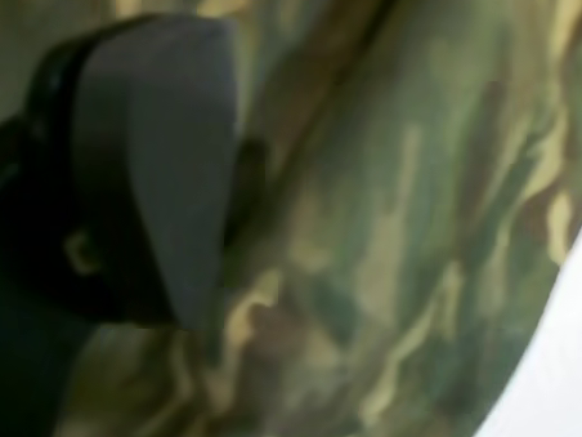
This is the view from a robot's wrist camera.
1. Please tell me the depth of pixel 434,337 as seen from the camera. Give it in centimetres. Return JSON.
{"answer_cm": 23.5}
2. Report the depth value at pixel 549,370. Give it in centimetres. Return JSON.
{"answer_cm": 25.8}
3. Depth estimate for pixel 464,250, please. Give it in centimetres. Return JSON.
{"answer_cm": 22.4}
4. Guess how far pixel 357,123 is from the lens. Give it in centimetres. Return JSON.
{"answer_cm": 20.2}
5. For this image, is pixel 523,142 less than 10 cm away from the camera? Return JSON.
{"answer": false}
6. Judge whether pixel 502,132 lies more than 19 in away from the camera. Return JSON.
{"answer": false}
